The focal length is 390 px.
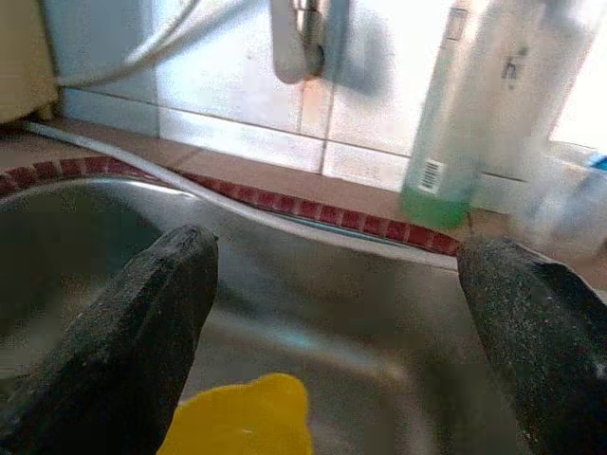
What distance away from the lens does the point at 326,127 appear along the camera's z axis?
1.249ft

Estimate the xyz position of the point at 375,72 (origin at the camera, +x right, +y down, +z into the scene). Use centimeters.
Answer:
(6.8, -13.7, 34.8)

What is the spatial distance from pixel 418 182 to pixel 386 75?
105 millimetres

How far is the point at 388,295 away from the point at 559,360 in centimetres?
26.8

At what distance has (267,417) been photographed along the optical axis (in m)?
0.269

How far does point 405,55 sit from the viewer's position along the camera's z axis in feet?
1.105

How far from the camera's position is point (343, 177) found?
397 millimetres

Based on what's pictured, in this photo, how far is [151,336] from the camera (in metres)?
0.063

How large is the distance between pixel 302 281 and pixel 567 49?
29.4 cm

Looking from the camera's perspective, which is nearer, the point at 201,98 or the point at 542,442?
the point at 542,442

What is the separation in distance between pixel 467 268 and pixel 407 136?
0.967ft

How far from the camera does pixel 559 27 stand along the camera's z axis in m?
0.302

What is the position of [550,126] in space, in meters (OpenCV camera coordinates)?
(0.222, -0.084, 0.335)

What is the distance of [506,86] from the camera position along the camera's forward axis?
0.901ft

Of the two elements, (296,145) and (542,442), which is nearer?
(542,442)

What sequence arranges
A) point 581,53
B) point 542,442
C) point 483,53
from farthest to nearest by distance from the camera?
point 581,53 > point 483,53 > point 542,442

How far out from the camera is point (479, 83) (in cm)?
27.7

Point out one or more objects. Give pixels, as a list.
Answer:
- yellow cup (242,417)
